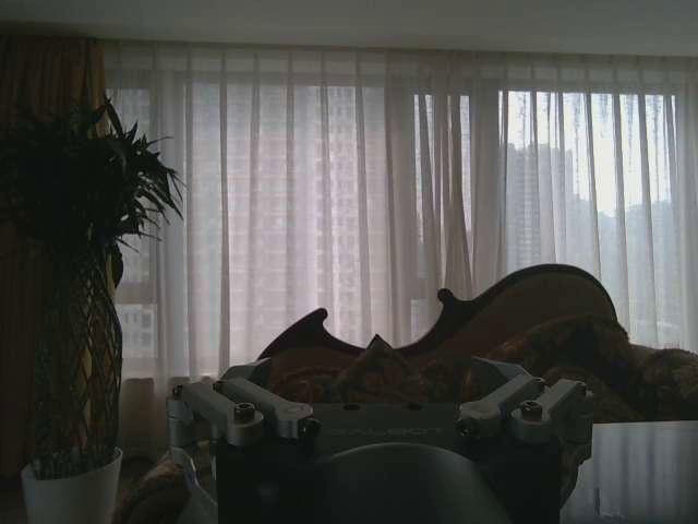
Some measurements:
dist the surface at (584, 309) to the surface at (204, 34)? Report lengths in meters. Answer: 2.30 metres.
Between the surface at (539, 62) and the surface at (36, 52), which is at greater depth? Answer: The surface at (539, 62).
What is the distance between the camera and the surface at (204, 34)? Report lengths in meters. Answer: 2.24 metres.
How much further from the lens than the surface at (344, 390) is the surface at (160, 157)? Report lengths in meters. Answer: 0.91 metres.
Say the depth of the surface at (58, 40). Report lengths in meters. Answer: 2.24 metres.
